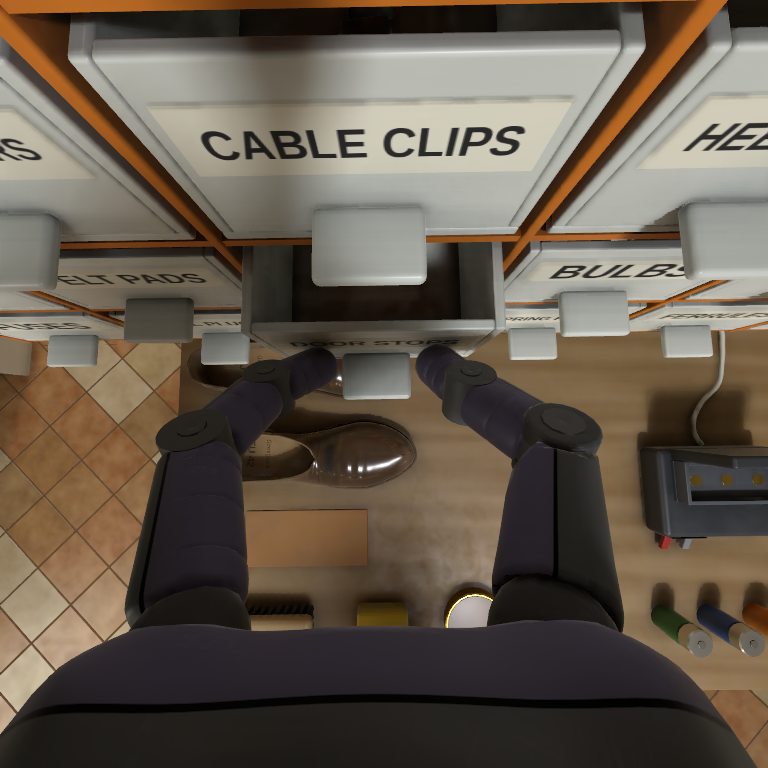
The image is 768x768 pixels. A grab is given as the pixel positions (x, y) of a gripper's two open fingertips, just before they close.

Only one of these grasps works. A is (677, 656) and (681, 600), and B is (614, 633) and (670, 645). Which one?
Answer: A

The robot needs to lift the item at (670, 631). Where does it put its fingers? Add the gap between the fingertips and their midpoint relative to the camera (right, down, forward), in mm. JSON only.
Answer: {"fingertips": [[669, 646], [689, 611]], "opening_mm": 54, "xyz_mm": [396, 328, 438]}

